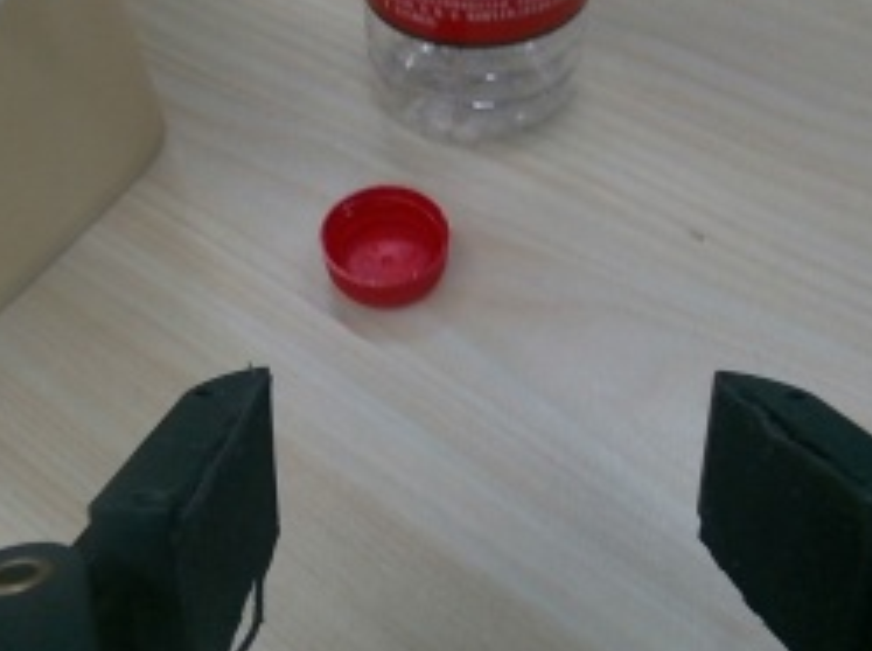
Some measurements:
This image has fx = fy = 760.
<question>For a two-finger grasp, how wide is the red cap at (383, 246)? Round it. Write numbers in words.</question>
<answer>three centimetres</answer>
<question>Camera-to-uncapped bottle at (478, 40) range? Round it. Write numbers in words.</question>
<answer>nineteen centimetres</answer>
